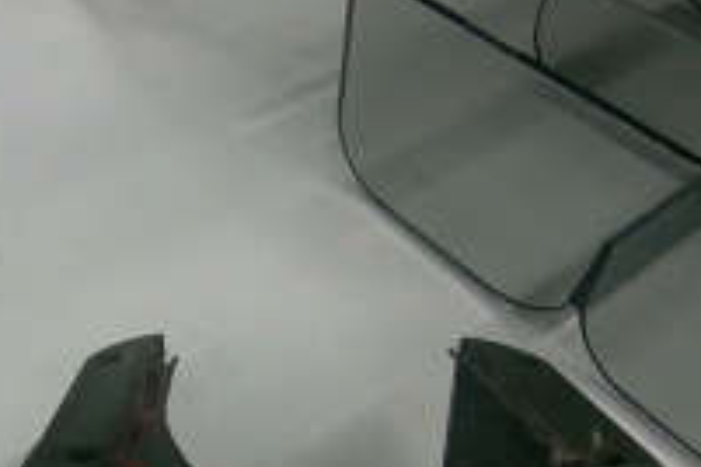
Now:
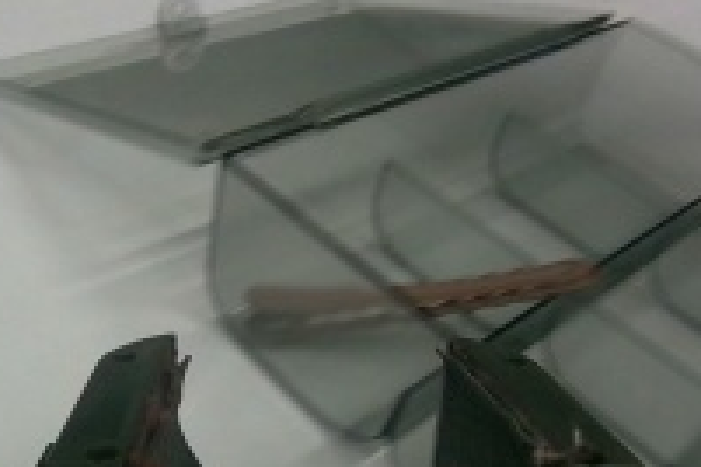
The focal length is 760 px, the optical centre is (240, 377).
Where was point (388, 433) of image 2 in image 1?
[577, 301]
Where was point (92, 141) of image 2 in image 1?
out of view
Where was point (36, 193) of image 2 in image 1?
[129, 54]
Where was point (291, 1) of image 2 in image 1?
out of view
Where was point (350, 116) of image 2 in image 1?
out of view
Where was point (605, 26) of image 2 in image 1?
out of view
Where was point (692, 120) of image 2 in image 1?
out of view
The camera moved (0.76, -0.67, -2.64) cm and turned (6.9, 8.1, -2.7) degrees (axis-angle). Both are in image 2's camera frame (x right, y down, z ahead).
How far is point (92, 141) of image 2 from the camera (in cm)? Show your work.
In image 1: out of view, so can't triangulate
Estimated depth ≈ 23.8 cm
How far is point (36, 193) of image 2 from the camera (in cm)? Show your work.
In image 1: (129, 54)
Lens distortion: small
Without the rotation = (129, 54) rotated by (-6.9, -8.1, 2.7) degrees = (37, 143)
Shift in y = 143 - 193 = -50 px
Pixels from centre = 143 - 377 = -234 px
Depth = (focal length * move down - pixels from centre * move ahead) / shift = (760 * (-0.67) - (-234) * (-2.64)) / (-50) = (-509.2 - 617.76) / (-50) = -1126.96 / (-50) = 22.5 cm
